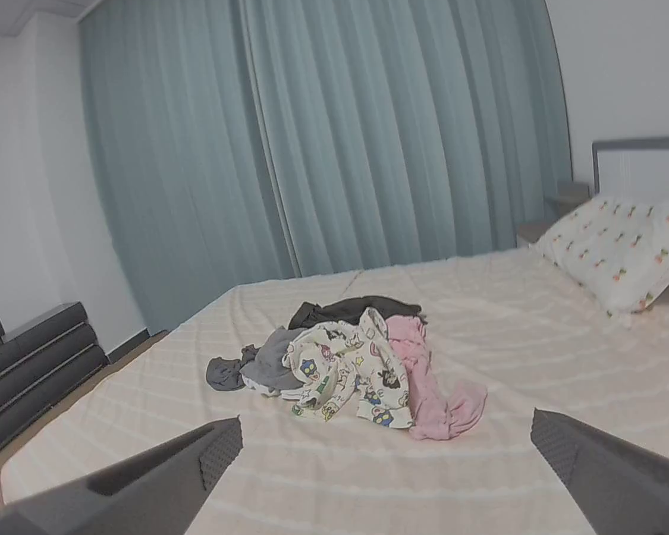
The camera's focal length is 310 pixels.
Q1. What's farther from the viewpoint: point 189,276 or point 315,280?
(a) point 189,276 (b) point 315,280
A1. (a) point 189,276

Q2. Estimate the true distance between point 597,30 and point 129,330.
(a) 357.1 centimeters (b) 177.5 centimeters (c) 718.6 centimeters (d) 1445.9 centimeters
A2. (a) 357.1 centimeters

Q3. What depth would a depth sensor at the camera report for point 469,314?
(a) 82.5 centimeters (b) 46.4 centimeters
A3. (a) 82.5 centimeters

Q4. Quick one: depth of point 533,249?
(a) 112.6 centimeters (b) 207.9 centimeters (c) 383.7 centimeters (d) 708.1 centimeters
A4. (a) 112.6 centimeters

Q5. What's the distance from my viewpoint to point 597,30?
(a) 218.4 centimeters (b) 44.0 centimeters (c) 128.1 centimeters (d) 75.1 centimeters
A5. (d) 75.1 centimeters

Q6. Please tell me the depth of point 355,474 as seen from the camera.
(a) 158.2 centimeters (b) 23.8 centimeters (c) 44.8 centimeters (d) 84.1 centimeters
A6. (c) 44.8 centimeters

